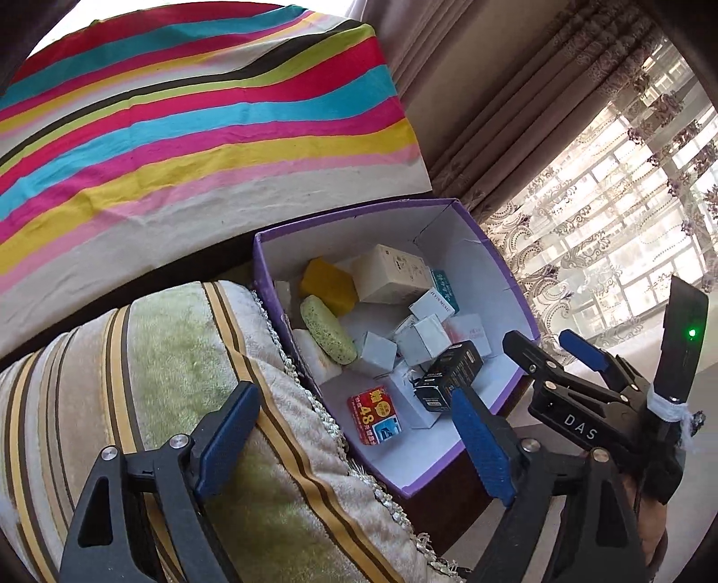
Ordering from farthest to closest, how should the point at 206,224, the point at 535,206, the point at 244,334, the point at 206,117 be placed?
the point at 535,206
the point at 206,117
the point at 206,224
the point at 244,334

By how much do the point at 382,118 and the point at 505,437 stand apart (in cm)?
43.3

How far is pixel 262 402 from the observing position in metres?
0.118

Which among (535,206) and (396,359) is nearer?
(396,359)

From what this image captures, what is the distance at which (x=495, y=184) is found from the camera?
79.0 cm

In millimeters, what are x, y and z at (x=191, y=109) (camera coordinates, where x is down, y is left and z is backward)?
(-262, 212, -242)

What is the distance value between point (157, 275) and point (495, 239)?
117.2 centimetres

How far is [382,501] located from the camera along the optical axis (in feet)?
0.425

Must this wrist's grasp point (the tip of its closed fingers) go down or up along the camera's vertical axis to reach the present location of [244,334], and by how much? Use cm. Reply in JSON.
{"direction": "up", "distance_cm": 2.1}

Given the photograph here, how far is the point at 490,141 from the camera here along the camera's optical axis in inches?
28.13

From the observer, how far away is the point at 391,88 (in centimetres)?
32.5

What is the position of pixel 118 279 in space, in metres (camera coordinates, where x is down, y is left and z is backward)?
(-0.023, 0.174, -0.149)

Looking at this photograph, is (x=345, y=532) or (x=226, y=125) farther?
(x=226, y=125)

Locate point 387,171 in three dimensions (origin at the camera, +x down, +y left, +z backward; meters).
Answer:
(-0.183, -0.044, -0.329)

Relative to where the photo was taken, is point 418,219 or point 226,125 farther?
point 418,219

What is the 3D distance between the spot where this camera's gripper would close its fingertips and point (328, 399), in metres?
0.172

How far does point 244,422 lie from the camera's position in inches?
3.61

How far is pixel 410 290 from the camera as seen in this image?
0.326 m

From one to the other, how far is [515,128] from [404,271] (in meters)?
0.758

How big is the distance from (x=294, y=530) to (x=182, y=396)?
0.073 metres

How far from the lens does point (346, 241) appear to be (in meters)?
0.320

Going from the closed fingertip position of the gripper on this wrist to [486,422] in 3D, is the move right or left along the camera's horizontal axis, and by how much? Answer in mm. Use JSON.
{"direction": "right", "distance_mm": 44}

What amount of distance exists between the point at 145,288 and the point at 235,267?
80 mm

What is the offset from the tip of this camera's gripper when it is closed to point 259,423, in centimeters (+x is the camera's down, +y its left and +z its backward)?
(1.4, 4.1, 2.3)

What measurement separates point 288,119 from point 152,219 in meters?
0.232

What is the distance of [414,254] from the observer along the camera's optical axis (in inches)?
17.17

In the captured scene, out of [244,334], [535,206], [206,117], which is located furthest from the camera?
[535,206]
